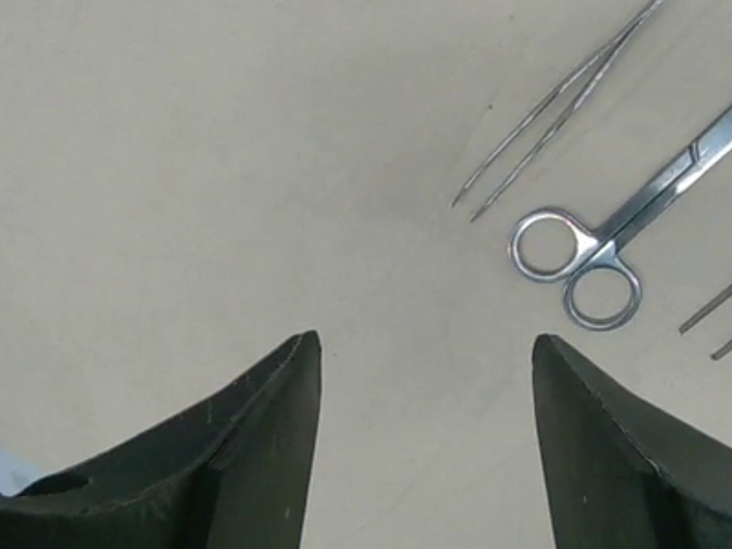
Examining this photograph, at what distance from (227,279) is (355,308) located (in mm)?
52

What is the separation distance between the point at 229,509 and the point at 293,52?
19.6cm

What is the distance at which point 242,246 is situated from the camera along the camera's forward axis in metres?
0.283

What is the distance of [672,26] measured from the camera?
0.715 ft

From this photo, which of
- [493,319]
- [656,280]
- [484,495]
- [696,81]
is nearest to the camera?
[696,81]

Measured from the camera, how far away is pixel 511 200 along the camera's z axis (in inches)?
9.87

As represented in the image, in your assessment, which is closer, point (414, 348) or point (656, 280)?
point (656, 280)

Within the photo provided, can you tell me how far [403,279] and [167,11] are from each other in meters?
0.127

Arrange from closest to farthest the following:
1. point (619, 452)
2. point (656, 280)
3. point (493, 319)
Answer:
point (619, 452), point (656, 280), point (493, 319)

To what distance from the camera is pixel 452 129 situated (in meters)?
0.247

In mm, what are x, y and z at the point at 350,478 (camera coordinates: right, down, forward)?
(-6, 87, 311)

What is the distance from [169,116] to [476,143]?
0.114 m

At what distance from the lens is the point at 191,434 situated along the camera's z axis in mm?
94

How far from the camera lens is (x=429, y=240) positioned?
0.865 feet

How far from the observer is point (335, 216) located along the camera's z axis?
26.9cm

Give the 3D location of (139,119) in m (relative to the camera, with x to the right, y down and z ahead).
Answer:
(-0.083, -0.058, 0.275)

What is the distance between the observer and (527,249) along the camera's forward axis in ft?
0.839

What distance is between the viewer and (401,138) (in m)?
0.253

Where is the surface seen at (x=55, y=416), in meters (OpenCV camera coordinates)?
(-0.139, 0.064, 0.336)

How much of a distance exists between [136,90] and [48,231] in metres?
0.073

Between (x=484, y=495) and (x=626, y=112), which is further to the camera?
(x=484, y=495)

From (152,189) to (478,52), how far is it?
134mm

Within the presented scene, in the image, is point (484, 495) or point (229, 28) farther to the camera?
point (484, 495)
